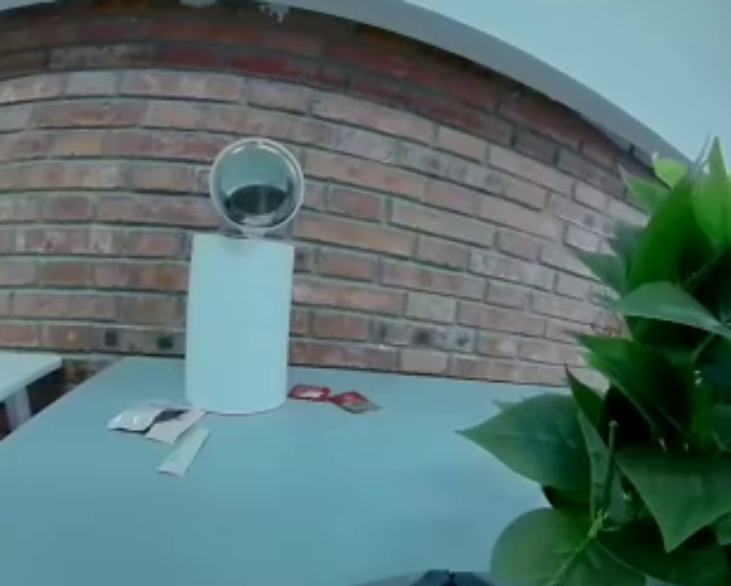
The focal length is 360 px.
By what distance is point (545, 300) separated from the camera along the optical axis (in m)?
0.796

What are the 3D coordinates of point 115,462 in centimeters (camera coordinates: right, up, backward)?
(-24.7, -14.3, -29.7)

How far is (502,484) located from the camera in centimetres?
32.4

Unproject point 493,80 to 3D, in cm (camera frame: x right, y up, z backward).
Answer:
(25.0, 47.2, -73.8)

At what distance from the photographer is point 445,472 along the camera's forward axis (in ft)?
1.122

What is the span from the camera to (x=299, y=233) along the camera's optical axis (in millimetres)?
696

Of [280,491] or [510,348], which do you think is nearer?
[280,491]

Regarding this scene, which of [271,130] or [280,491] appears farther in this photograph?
[271,130]

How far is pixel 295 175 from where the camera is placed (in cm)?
53.3

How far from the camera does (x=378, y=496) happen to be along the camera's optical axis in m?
0.291

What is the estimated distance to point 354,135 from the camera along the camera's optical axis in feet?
2.306

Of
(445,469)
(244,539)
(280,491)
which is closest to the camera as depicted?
(244,539)

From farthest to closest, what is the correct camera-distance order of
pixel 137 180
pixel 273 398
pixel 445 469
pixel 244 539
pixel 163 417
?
1. pixel 137 180
2. pixel 273 398
3. pixel 163 417
4. pixel 445 469
5. pixel 244 539

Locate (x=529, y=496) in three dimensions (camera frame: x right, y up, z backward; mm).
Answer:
(165, -203, -300)

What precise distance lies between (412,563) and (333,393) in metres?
0.366

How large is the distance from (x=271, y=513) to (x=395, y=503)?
10.8 cm

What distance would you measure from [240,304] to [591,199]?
81.8cm

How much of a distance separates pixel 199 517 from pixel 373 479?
0.532 feet

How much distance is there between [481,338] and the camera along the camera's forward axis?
770 mm

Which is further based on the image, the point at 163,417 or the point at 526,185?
the point at 526,185

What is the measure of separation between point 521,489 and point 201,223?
665 millimetres

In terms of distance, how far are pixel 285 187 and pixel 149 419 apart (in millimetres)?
353

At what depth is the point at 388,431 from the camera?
43.7 cm
